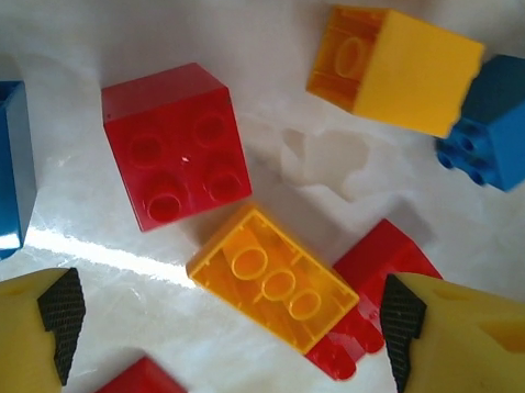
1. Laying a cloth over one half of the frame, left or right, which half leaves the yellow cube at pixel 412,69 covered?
right
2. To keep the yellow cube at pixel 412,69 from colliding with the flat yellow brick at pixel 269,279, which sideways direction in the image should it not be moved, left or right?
left
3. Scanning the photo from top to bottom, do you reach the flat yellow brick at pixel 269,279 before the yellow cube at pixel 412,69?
no
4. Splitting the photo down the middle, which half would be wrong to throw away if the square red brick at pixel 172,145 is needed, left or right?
left
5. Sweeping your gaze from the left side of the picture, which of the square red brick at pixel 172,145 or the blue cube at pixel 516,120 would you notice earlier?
the square red brick
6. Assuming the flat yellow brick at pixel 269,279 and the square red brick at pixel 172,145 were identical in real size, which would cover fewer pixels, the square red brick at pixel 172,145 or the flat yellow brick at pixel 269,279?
the flat yellow brick
